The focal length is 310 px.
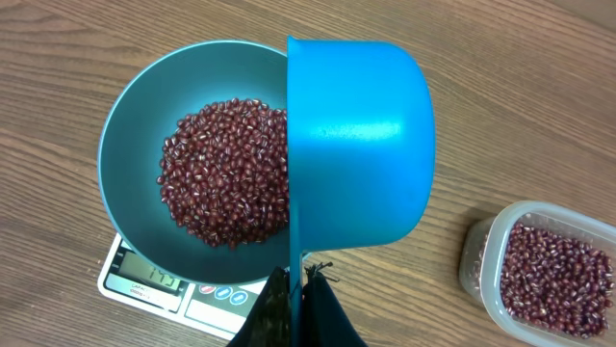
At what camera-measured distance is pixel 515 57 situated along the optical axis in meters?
0.37

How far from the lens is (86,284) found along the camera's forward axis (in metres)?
0.28

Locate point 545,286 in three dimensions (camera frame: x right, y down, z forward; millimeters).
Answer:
(237, 113, 305)

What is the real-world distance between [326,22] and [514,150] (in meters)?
0.26

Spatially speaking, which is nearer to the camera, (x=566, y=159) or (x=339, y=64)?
(x=339, y=64)

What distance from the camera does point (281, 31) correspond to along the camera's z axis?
1.095 ft

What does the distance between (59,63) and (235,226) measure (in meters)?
0.24

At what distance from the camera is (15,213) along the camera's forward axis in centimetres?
27.5

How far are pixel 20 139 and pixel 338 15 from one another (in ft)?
1.10

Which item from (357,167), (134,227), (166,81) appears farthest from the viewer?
(166,81)

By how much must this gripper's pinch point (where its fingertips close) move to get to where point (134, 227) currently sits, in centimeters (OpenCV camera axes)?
(-11.2, 0.2, 10.9)

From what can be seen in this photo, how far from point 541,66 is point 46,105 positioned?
21.23 inches

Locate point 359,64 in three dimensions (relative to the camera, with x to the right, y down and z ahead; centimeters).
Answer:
(1.6, -3.2, 9.4)

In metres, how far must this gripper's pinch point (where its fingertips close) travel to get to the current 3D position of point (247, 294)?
0.20

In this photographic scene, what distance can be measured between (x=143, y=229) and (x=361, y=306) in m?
0.21

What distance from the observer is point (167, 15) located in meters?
0.32

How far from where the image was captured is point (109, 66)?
30.4 cm

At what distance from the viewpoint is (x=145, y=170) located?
0.776 ft

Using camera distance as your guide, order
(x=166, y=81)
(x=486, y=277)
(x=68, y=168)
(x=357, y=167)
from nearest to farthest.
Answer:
(x=357, y=167), (x=166, y=81), (x=486, y=277), (x=68, y=168)

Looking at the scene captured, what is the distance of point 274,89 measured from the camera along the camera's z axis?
261 millimetres

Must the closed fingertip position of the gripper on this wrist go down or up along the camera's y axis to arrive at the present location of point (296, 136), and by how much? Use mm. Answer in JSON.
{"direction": "up", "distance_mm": 44}

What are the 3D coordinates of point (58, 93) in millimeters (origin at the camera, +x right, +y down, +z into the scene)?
(-235, -75, 294)

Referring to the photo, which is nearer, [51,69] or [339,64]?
[339,64]

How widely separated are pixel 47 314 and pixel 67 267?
41 millimetres

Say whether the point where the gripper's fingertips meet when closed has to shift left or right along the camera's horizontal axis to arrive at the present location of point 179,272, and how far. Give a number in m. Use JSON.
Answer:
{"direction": "left", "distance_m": 0.080}

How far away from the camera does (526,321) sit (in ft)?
0.96

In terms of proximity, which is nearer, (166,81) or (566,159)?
(166,81)
